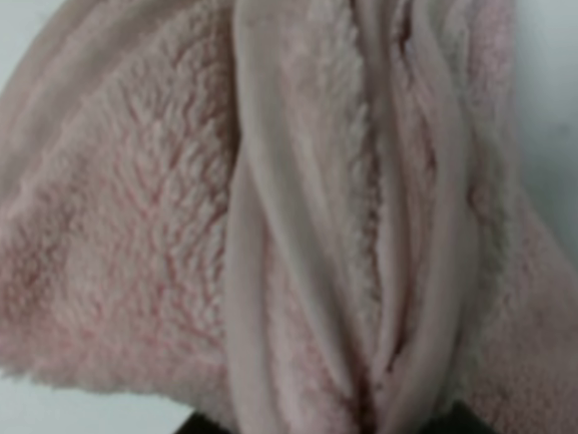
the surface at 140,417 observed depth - 0.22 m.
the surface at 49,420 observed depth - 0.22 m.
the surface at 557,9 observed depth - 0.20 m.
